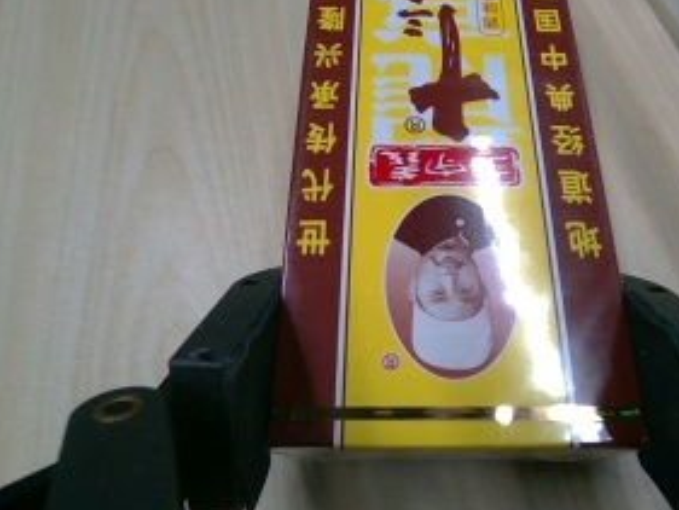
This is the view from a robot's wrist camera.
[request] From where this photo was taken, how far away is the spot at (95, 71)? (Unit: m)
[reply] about 0.151 m
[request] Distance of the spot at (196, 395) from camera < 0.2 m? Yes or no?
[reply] yes
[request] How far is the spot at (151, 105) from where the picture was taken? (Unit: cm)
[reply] about 14.4 cm
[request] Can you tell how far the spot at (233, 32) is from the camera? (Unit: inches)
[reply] about 6.0 in
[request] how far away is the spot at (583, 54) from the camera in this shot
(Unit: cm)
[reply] about 13.6 cm
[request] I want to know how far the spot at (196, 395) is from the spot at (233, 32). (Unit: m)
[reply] about 0.118 m
